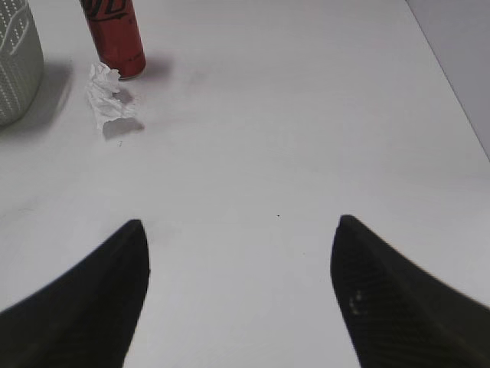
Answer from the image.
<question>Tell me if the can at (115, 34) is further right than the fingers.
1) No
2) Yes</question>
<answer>1</answer>
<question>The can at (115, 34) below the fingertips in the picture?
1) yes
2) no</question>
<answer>2</answer>
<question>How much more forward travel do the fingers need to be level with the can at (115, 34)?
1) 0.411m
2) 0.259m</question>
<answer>1</answer>
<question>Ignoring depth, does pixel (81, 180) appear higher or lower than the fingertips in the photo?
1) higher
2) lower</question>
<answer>1</answer>
